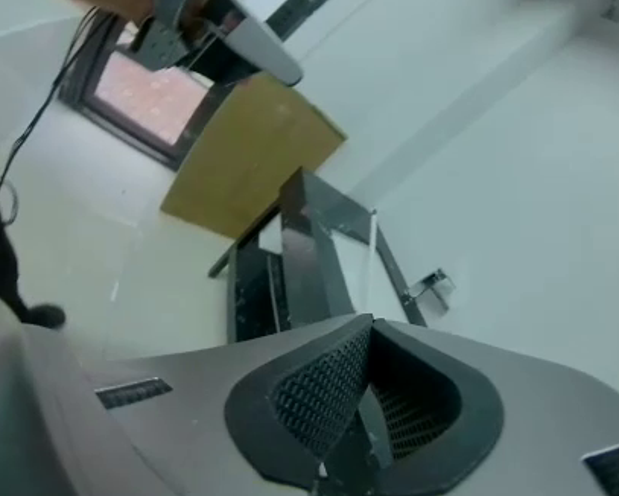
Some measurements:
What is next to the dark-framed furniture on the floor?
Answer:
a tan box
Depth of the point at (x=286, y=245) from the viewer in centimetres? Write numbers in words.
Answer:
One hundred one centimetres
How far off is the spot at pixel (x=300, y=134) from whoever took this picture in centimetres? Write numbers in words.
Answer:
One hundred fifty-one centimetres
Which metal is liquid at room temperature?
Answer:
mercury
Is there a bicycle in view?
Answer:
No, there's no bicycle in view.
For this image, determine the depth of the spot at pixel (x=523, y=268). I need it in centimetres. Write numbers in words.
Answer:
Sixty-seven centimetres
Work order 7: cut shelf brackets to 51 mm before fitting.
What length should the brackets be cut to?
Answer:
51 mm
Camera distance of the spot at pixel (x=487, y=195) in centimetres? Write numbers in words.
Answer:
Eighty-four centimetres
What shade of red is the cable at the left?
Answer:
Black
